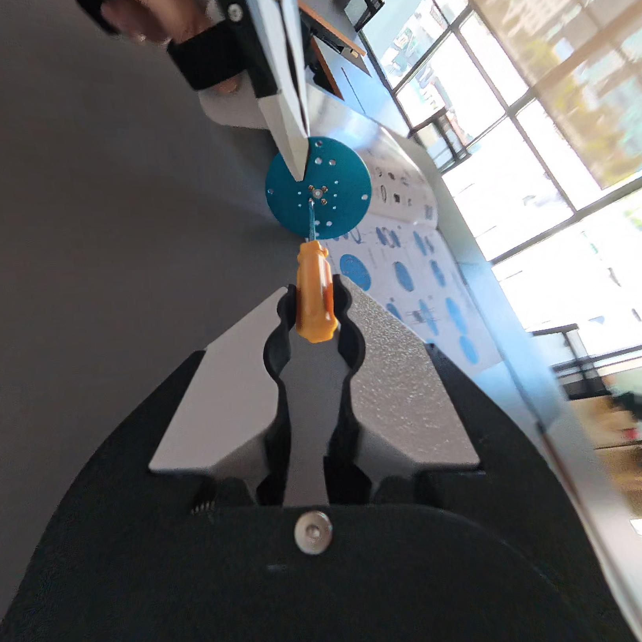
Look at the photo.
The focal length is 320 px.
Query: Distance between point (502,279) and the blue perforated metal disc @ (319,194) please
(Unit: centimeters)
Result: Estimated: 359.9 centimeters.
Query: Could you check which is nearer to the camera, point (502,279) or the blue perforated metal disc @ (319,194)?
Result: the blue perforated metal disc @ (319,194)
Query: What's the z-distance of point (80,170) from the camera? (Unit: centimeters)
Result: Somewhere near 17.0 centimeters.
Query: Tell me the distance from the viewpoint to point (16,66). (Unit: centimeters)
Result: Point (16,66) sits about 16.9 centimeters away.
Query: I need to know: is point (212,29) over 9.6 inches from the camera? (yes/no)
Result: no
